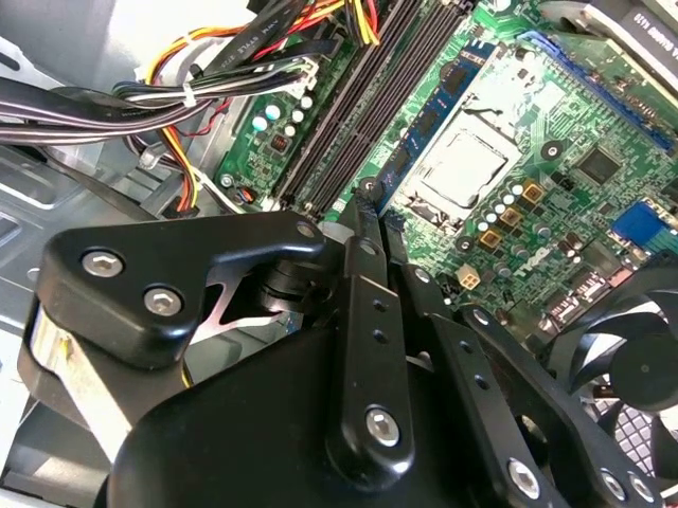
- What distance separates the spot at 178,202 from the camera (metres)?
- about 0.233 metres
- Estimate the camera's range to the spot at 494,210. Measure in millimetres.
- about 253 millimetres
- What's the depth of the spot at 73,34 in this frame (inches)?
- about 9.0 inches
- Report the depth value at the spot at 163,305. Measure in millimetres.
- about 71 millimetres
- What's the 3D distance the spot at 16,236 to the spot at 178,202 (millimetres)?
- about 91 millimetres
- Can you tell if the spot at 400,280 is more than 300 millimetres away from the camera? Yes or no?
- no
